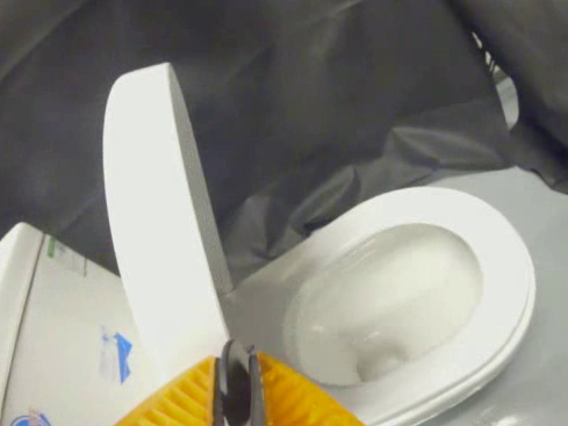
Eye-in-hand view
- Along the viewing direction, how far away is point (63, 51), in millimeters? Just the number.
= 517
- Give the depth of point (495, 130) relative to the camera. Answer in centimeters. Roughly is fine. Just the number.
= 77
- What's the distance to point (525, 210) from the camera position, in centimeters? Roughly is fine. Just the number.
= 69
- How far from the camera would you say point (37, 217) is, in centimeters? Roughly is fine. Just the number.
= 66
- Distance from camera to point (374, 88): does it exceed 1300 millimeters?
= No.
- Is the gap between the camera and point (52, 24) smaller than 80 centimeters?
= Yes.
